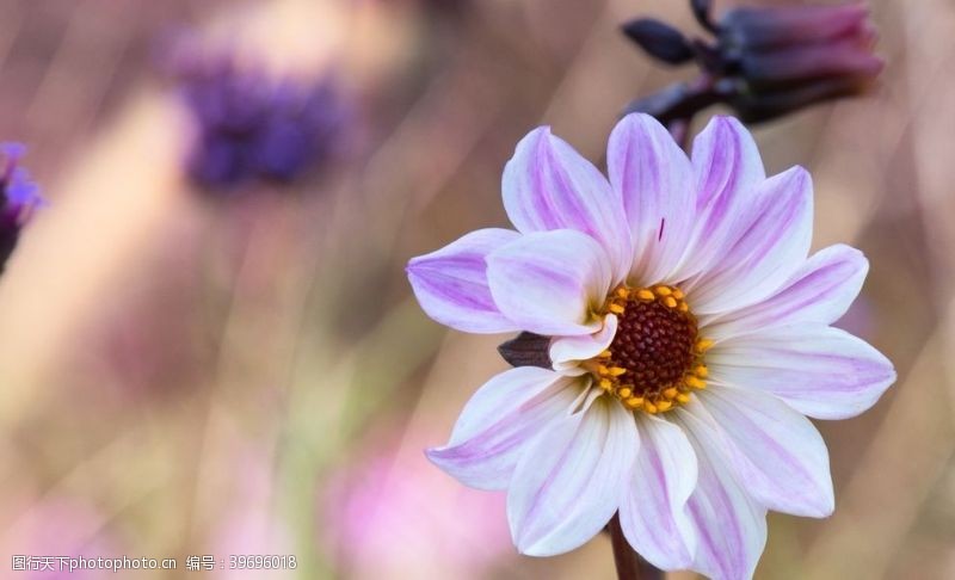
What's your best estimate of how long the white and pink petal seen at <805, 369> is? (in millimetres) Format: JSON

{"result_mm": 28}

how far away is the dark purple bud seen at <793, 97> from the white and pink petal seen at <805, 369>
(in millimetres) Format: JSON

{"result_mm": 74}

